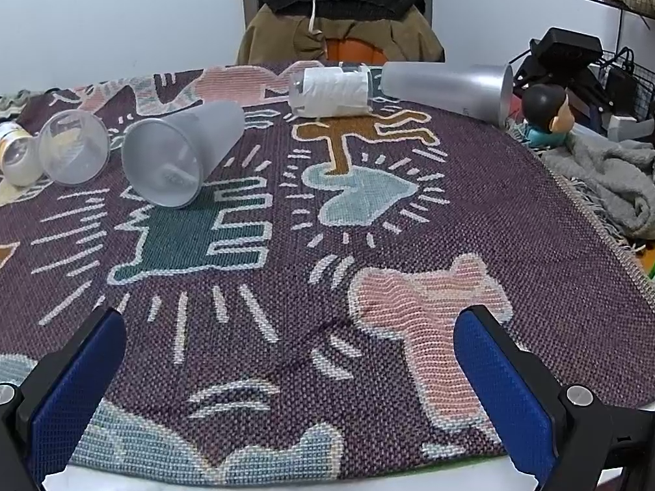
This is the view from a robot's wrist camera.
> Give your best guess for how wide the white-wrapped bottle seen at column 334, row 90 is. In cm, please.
Looks like 6.5 cm.
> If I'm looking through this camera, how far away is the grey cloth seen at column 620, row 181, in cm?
The grey cloth seen at column 620, row 181 sits about 29.0 cm away.
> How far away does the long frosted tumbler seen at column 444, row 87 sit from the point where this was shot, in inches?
It's roughly 19.6 in from the lens.
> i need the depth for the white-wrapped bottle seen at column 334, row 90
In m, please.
That's 0.484 m.
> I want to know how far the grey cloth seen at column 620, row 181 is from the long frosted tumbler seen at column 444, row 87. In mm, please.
Close to 271 mm.
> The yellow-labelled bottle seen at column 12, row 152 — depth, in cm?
I'd estimate 39.8 cm.
